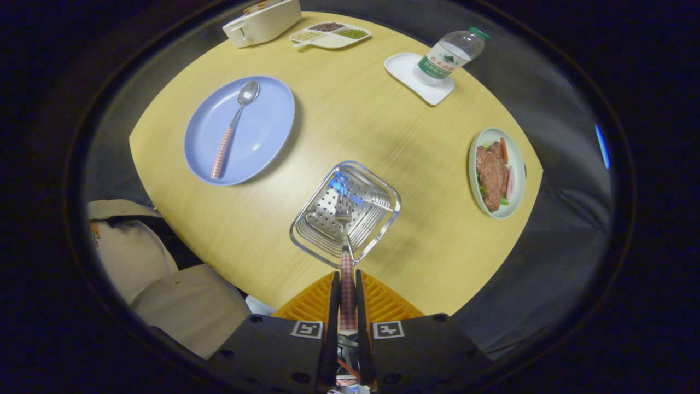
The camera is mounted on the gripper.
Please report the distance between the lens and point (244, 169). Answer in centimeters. 23.0cm.
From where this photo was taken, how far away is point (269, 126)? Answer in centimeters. 23.1cm.
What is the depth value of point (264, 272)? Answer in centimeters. 27.3cm.
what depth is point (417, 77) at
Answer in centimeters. 24.2cm.
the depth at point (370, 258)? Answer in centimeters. 28.7cm.
